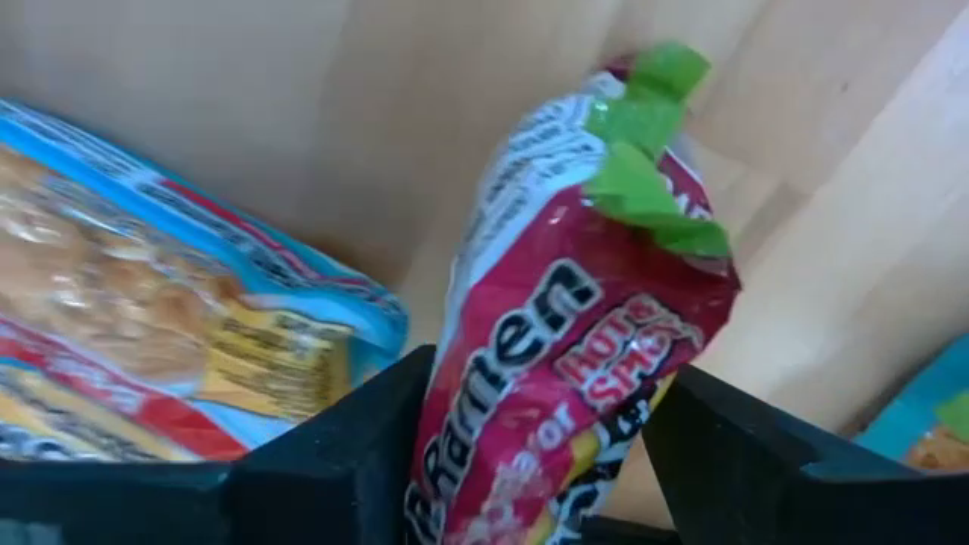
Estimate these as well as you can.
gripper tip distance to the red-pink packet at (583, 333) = 4.5 cm.
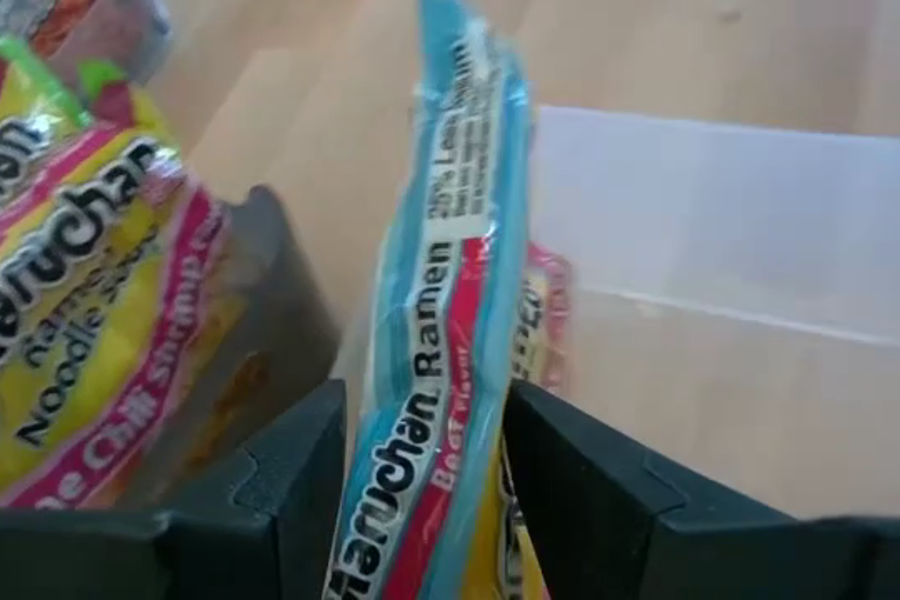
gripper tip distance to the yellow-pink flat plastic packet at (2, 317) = 9.7 cm.
